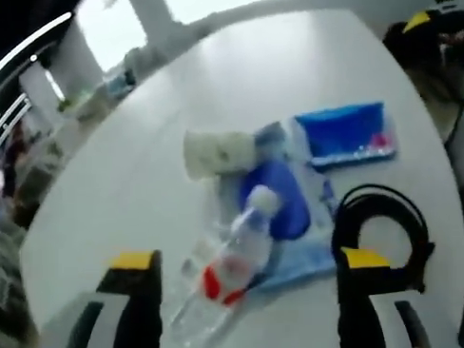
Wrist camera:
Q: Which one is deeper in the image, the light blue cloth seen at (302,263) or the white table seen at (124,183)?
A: The white table.
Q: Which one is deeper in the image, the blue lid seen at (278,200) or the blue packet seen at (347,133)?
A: The blue packet.
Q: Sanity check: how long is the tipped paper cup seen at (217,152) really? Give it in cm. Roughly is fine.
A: Probably 9 cm.
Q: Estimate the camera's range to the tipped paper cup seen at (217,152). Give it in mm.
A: Estimated at 232 mm.
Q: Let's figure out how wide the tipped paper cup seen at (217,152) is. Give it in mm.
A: 52 mm
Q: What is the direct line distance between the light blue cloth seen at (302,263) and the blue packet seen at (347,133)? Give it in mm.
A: Around 175 mm, point to point.
